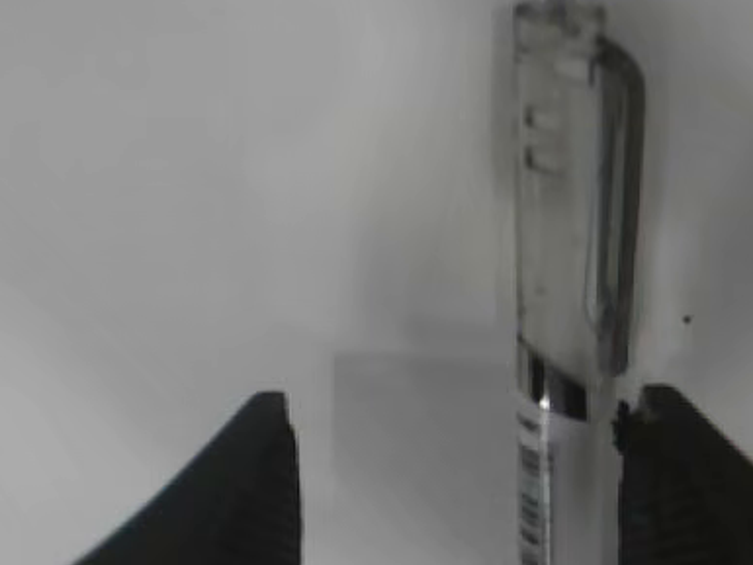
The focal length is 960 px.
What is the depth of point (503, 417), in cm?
13.4
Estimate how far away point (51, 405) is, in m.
0.142
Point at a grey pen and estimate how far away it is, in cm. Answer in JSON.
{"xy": [579, 85], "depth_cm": 11.0}
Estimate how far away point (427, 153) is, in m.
0.124
